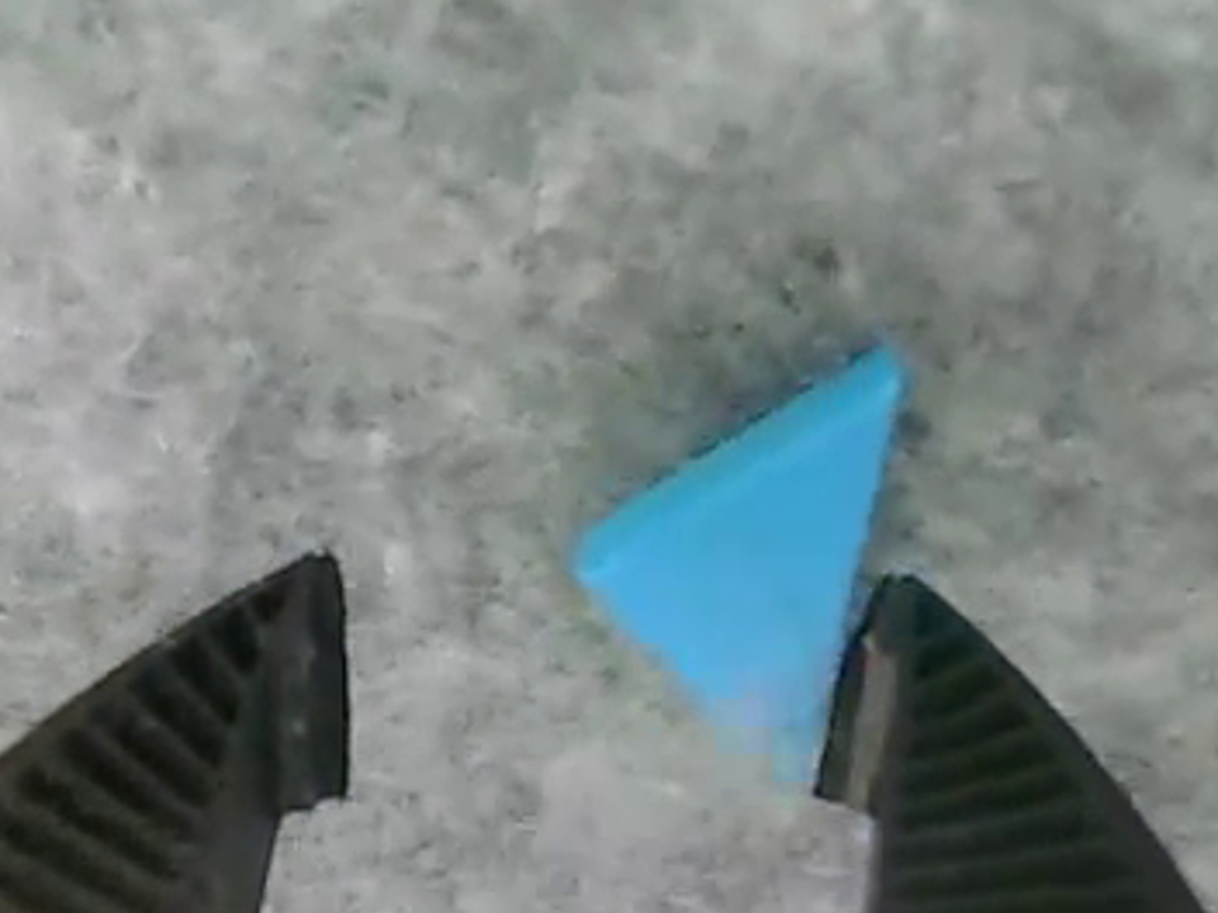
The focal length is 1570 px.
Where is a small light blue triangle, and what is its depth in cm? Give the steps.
Position in the image: (756, 537)
Opposite edges: (615, 511), (861, 570)
Apparent size = √((861 − 615)² + (570 − 511)²) = 253 px
Real size ≈ 2.2 cm
Depth = focal length × real size / apparent size = 1570 × 2.2 / 253 = 13.7 cm
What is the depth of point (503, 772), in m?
0.167
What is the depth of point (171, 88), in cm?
13.4
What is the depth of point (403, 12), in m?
0.129
